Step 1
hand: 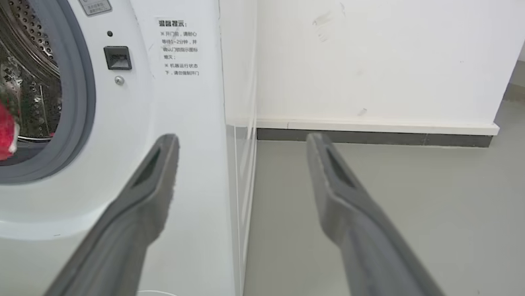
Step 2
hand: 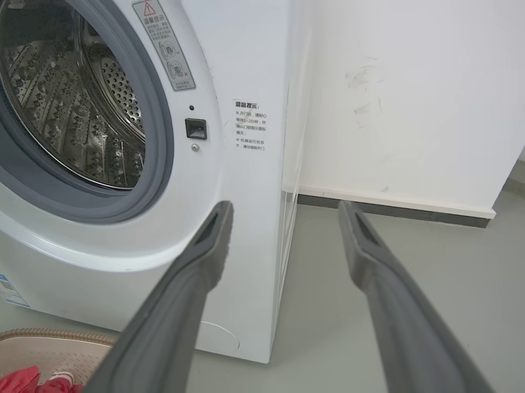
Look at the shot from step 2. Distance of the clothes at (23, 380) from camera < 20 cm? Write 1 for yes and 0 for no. 0
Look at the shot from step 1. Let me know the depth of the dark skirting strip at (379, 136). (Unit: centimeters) About 99.6 cm
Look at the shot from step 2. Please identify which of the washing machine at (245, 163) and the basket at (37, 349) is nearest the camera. The washing machine
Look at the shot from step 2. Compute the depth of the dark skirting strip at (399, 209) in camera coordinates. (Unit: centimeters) About 93.3 cm
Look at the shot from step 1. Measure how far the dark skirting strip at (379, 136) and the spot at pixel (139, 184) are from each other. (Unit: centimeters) About 98.6 cm
